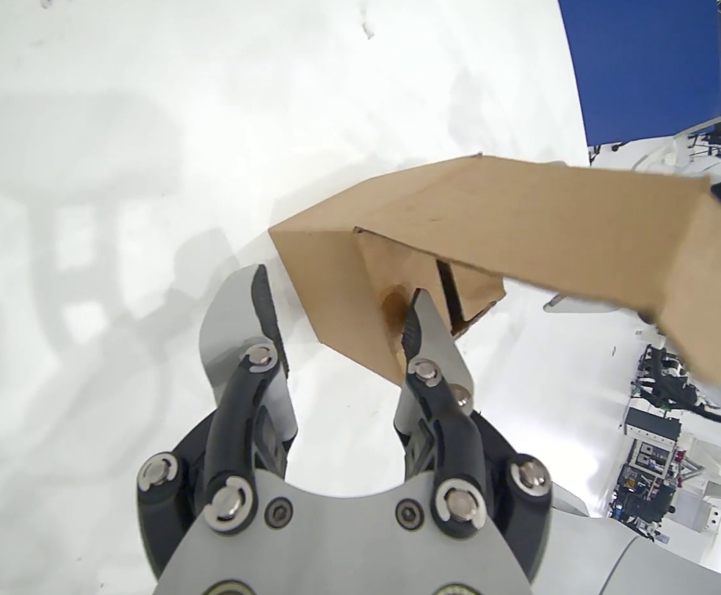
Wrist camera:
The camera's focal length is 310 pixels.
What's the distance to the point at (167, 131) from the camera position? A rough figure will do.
That's 13cm.
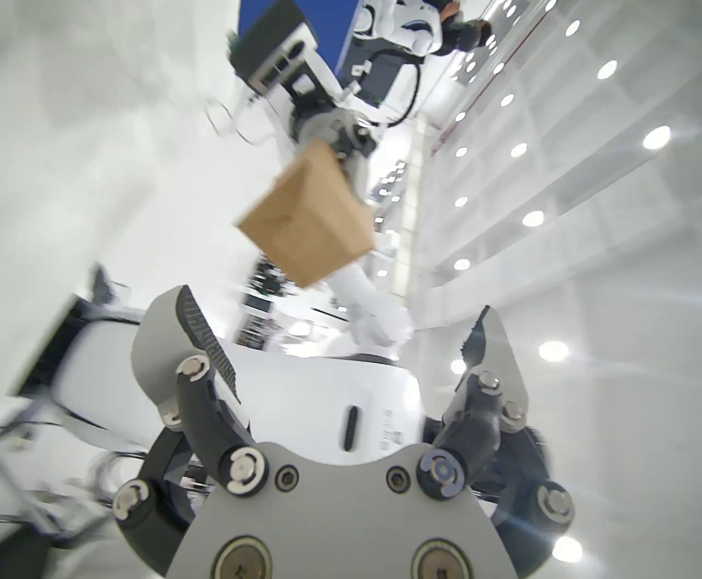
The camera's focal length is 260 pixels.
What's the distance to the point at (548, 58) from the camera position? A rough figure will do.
That's 477cm.
